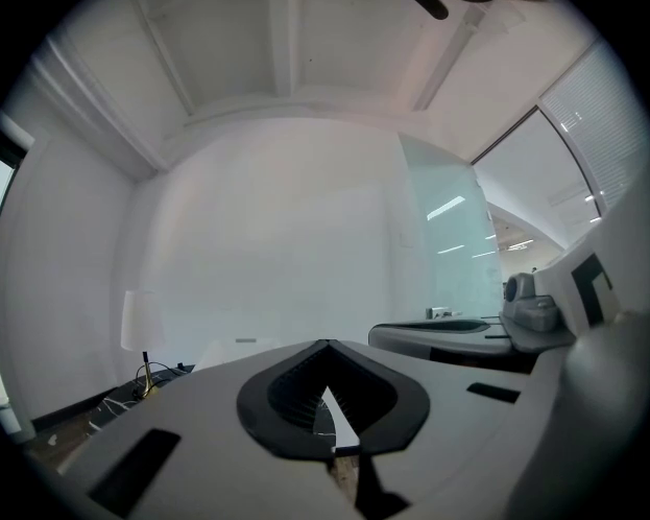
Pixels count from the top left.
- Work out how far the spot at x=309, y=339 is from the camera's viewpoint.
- 30.0 inches
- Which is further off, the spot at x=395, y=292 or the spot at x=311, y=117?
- The spot at x=311, y=117
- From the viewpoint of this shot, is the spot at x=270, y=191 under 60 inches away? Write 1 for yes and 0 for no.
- 1
